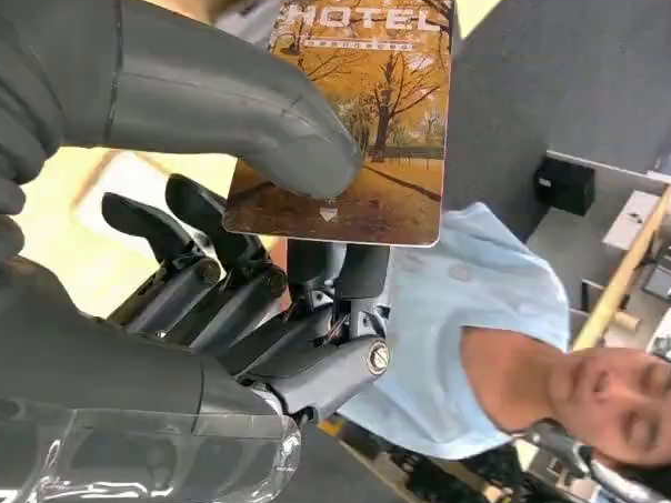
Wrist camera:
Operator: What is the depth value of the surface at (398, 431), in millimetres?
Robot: Its depth is about 746 millimeters.
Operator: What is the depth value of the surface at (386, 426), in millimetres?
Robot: Its depth is about 757 millimeters.
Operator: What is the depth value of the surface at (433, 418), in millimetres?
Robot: Its depth is about 723 millimeters.
